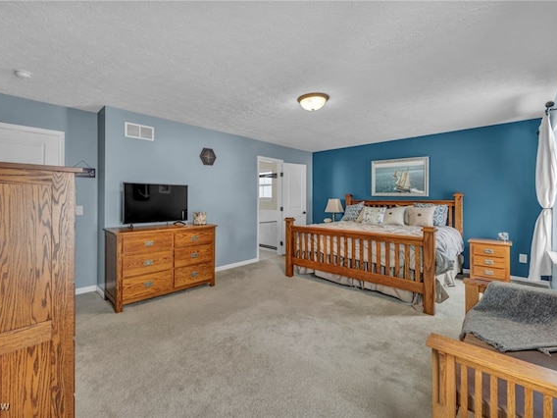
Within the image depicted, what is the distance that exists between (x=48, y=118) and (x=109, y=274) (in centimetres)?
195

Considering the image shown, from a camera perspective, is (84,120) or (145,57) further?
(84,120)

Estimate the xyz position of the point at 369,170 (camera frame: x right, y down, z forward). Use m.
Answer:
(1.79, -0.77, 5.62)

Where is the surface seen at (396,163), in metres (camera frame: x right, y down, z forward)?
(2.15, -0.84, 5.20)

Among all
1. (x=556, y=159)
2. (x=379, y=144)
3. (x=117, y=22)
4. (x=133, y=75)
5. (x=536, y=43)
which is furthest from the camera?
(x=379, y=144)

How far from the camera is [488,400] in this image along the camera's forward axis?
116 centimetres

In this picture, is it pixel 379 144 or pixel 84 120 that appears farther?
pixel 379 144

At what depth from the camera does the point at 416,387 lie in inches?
70.7

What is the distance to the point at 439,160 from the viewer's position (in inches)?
188

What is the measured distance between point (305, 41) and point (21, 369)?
2.26 m

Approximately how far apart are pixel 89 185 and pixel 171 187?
963 millimetres

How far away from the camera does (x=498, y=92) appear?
9.69ft

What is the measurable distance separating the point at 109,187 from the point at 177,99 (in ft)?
4.43

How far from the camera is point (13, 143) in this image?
293cm

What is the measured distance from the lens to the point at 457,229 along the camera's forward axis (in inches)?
177

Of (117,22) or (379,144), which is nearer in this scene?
(117,22)

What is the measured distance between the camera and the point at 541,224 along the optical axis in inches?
124

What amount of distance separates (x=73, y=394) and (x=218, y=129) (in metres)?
3.83

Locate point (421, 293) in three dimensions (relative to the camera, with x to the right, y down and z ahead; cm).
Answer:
(152, 91, 306)

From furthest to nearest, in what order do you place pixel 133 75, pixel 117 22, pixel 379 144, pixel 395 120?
pixel 379 144
pixel 395 120
pixel 133 75
pixel 117 22

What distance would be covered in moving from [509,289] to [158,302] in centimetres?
319

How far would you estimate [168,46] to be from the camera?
2.01 meters

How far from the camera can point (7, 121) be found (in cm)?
289
